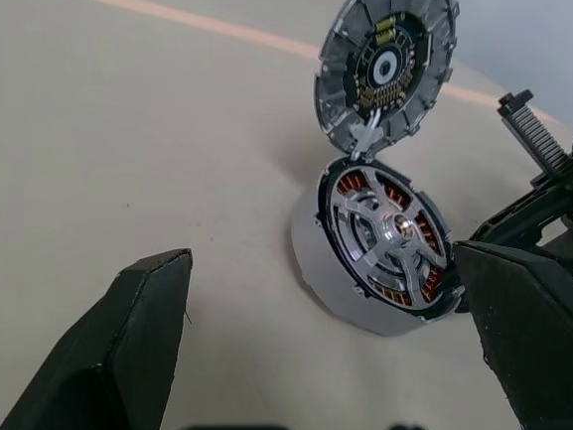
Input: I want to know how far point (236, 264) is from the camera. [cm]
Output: 17.9
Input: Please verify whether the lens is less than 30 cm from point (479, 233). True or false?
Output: True.
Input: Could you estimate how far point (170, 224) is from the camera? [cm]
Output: 17.8
